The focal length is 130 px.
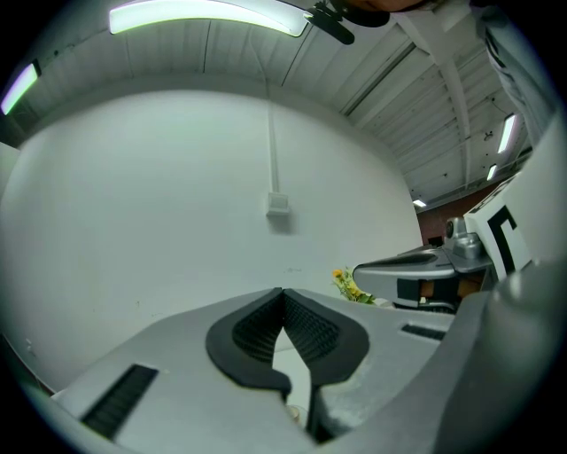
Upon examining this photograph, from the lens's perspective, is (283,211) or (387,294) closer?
(387,294)

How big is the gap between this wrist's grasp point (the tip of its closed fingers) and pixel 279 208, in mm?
430

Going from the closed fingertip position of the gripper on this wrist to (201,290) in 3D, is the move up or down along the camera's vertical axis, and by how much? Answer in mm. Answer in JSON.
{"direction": "down", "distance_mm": 164}

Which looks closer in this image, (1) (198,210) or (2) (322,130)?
(1) (198,210)

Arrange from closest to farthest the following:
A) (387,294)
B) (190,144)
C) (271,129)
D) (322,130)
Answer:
(387,294), (190,144), (271,129), (322,130)

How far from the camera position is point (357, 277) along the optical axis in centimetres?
13.7

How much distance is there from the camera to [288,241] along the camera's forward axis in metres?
0.551

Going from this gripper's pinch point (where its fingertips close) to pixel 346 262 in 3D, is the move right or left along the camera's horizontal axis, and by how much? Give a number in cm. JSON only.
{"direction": "right", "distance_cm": 32.2}

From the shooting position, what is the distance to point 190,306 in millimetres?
354

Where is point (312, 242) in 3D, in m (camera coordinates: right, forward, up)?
(0.127, 0.597, -0.075)

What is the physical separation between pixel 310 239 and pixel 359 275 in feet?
1.518

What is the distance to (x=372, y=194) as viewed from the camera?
0.948m

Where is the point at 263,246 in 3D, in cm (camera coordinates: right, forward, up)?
(-8.0, 50.5, -8.0)

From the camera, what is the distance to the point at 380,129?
1.424m

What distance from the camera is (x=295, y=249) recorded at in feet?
1.819

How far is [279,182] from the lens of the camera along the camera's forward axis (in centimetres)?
61.0

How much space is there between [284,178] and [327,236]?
35.1cm

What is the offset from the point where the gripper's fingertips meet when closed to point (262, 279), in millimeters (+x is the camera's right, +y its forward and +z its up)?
(-88, 361, -145)

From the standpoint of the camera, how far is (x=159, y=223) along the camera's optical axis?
378mm

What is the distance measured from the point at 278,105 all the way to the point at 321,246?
1030mm

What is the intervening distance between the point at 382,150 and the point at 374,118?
44.4cm

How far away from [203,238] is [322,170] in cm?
71.7

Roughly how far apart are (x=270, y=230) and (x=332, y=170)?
1.937 feet

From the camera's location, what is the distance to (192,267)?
39.2 centimetres

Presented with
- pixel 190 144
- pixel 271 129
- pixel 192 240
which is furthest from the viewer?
pixel 271 129

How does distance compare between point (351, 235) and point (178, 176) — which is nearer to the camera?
point (178, 176)

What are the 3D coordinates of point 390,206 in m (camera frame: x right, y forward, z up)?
(1.003, 1.066, 0.190)
